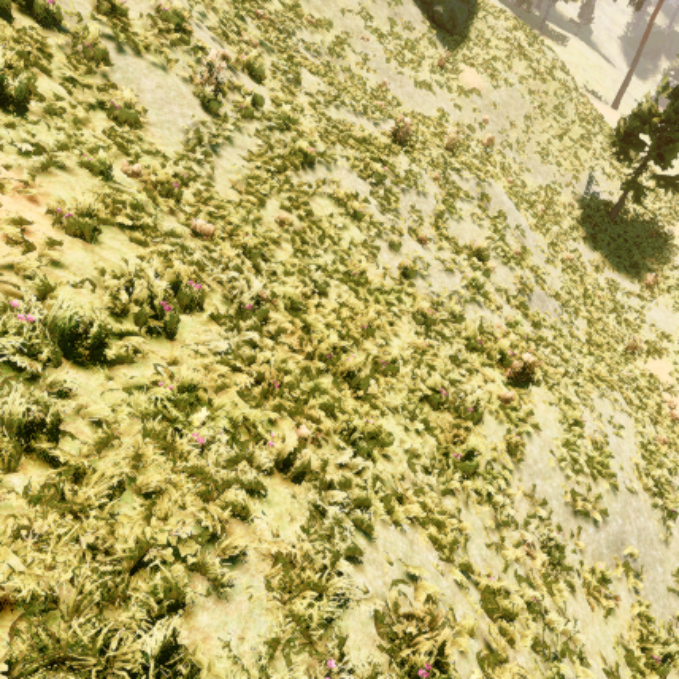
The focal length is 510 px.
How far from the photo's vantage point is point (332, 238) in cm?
1073

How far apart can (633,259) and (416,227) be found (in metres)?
17.5

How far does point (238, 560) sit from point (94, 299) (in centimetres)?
319

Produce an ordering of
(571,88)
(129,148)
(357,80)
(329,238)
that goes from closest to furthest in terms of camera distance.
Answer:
(129,148)
(329,238)
(357,80)
(571,88)

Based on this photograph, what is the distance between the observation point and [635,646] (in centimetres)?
787

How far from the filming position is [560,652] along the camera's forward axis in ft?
18.7

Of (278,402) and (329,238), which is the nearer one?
(278,402)

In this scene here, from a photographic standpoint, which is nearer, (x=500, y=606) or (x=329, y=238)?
(x=500, y=606)

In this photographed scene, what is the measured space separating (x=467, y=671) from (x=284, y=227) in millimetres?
7871

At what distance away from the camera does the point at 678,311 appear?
21.8m

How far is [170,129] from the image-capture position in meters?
9.74

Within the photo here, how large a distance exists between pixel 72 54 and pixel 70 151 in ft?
9.81

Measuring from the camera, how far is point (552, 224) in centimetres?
2252

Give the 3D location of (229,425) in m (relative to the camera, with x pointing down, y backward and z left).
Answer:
(0.82, -4.87, 1.00)

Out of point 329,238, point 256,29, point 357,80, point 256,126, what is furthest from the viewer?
point 357,80

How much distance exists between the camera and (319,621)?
3.63m

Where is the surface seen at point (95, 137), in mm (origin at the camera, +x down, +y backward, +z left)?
(-2952, -8055, 3507)

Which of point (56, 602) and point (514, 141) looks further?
point (514, 141)

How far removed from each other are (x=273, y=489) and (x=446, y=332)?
22.3 ft

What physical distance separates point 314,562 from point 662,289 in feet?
81.8

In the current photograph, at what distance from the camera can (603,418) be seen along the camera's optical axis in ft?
38.5

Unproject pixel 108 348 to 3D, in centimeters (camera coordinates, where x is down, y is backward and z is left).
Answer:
(9, -503, 212)

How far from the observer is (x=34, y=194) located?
20.1ft
